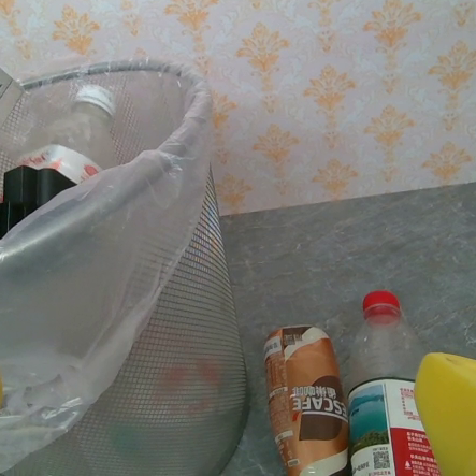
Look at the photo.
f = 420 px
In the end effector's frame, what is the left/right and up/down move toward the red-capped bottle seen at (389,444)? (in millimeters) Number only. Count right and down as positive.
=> (118, 178)
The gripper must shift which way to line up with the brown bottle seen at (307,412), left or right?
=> right
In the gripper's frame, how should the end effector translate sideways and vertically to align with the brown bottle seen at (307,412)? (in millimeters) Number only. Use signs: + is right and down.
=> (73, 187)
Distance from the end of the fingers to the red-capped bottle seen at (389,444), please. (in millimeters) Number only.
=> 239
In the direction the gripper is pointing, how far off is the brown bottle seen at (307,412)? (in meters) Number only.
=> 0.14
